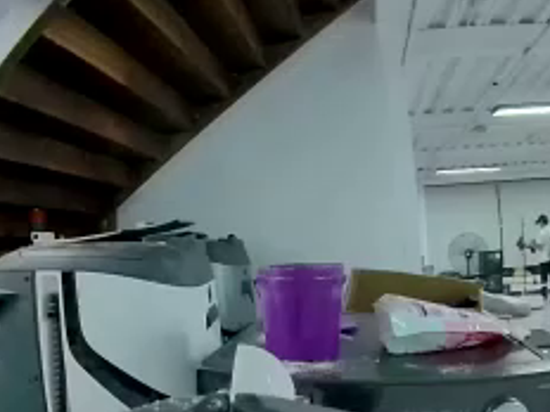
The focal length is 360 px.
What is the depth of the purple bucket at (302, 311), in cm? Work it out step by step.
True size ≈ 14.7 cm
Edge pixels: (259, 312), (342, 312)
Apparent size = 342 − 259 = 83 px
Depth = focal length × true size ÷ apparent size = 360 × 14.7 ÷ 83 = 63.8 cm
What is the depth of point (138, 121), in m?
1.891
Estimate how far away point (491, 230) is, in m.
4.373
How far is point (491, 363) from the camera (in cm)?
47.3
